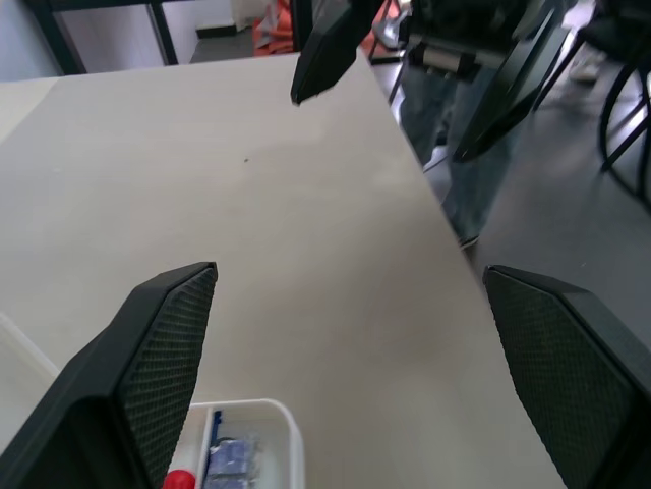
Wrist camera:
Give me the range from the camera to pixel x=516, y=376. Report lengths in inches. 3.5
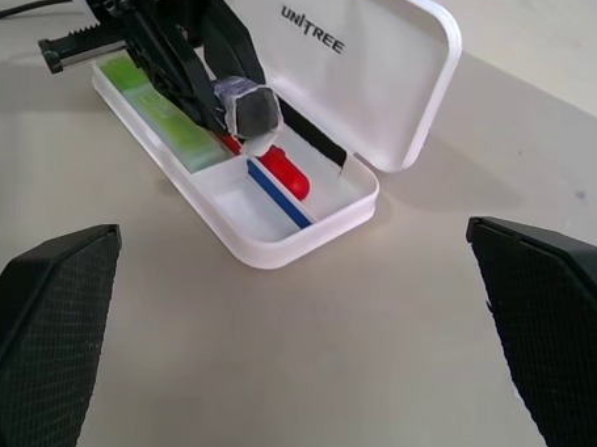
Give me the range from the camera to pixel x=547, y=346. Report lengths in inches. 3.2
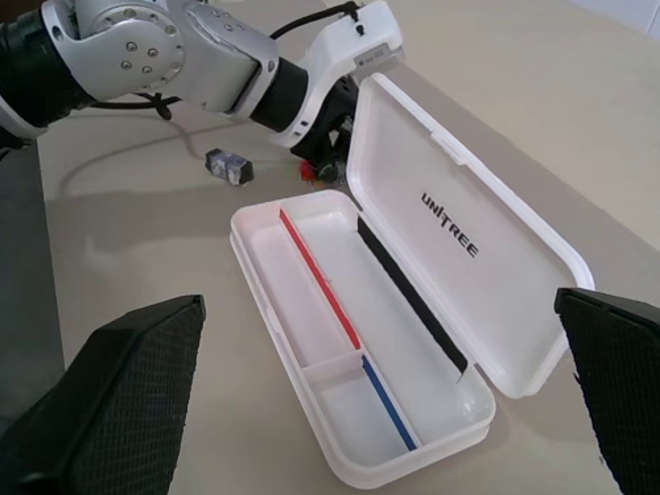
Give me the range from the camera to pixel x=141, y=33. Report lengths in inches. 11.3
